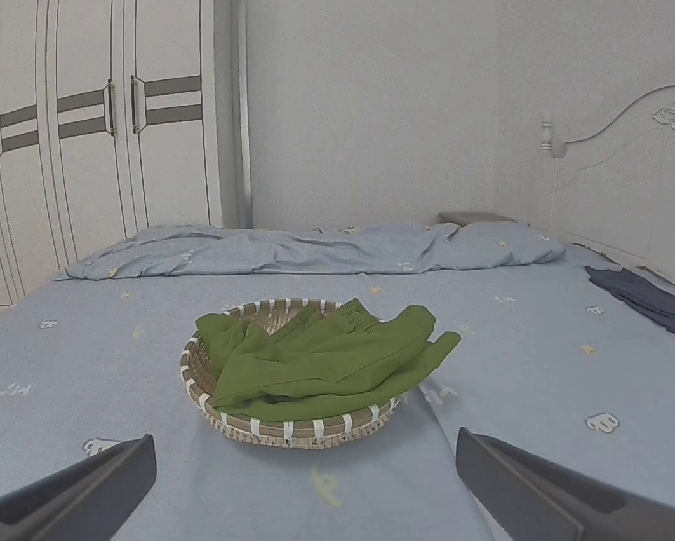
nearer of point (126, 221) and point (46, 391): point (46, 391)
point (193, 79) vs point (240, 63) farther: point (240, 63)
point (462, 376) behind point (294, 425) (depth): 19 centimeters
